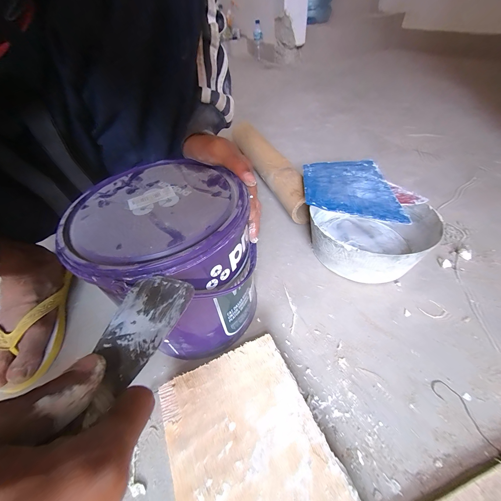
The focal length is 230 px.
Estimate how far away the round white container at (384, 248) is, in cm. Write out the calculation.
Opposite edges: (311, 240), (443, 235)
Actual size ≈ 21.6 cm
Size in pixels = √((443 − 311)² + (240 − 235)²) = 132 px
Depth = focal length × actual size ÷ size in pixels = 230 × 21.6 ÷ 132 = 37.6 cm
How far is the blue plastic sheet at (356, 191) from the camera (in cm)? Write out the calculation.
Opposite edges: (305, 198), (409, 217)
Actual size ≈ 19.0 cm
Size in pixels = √((409 − 305)² + (217 − 198)²) = 106 px
Depth = focal length × actual size ÷ size in pixels = 230 × 19.0 ÷ 106 = 41.2 cm
